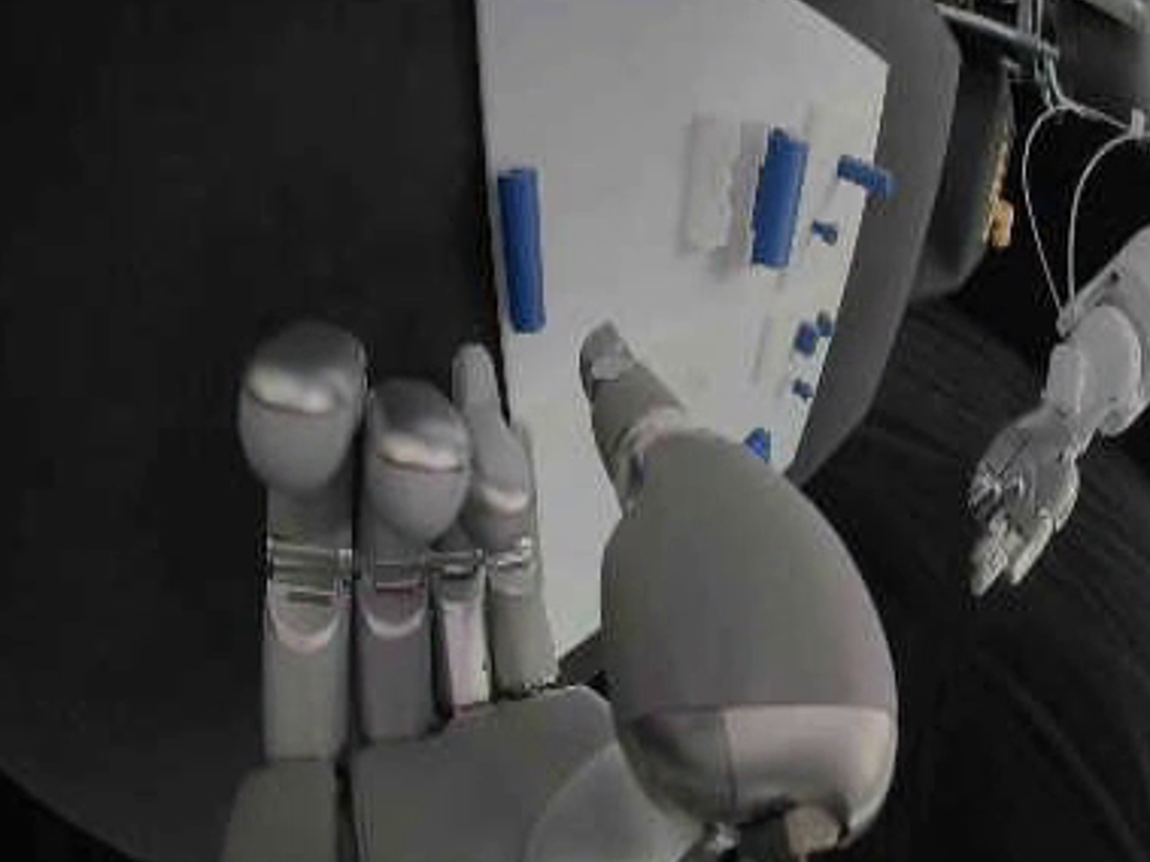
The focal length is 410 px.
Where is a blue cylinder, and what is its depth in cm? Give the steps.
Location: (781, 183)
Edge pixels: (767, 267), (787, 134)
Size in pixels = sqrt((787 - 767)**2 + (267 - 134)**2) = 134 px
True size ~ 5.9 cm
Distance = focal length * true size / size in pixels = 410 * 5.9 / 134 = 18.1 cm
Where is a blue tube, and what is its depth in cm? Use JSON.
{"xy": [517, 186], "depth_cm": 12.4}
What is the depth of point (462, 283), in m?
0.151
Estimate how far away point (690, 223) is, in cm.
19.3
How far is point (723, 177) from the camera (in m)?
0.181
